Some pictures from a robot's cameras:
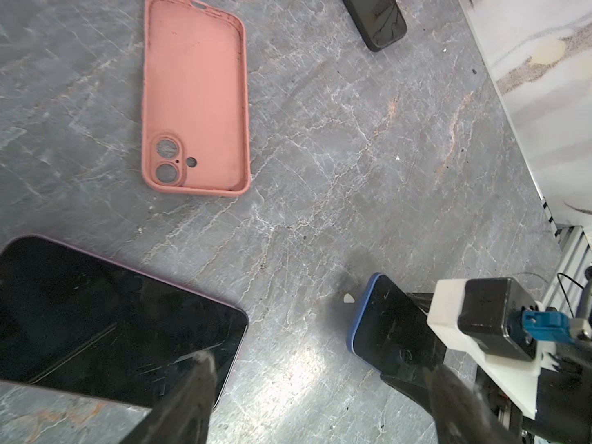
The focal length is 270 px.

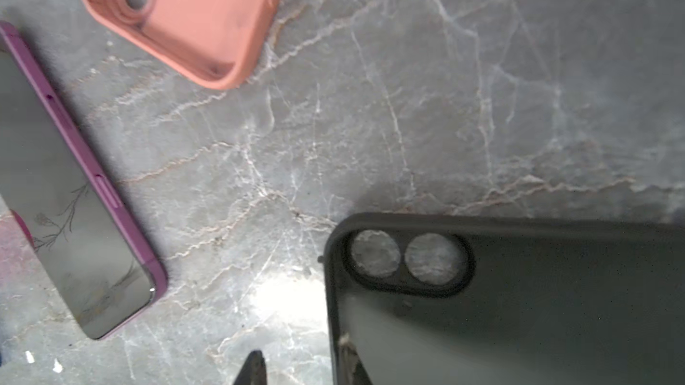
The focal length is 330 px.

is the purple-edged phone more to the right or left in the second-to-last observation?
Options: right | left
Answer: left
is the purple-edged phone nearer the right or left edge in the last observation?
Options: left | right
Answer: left
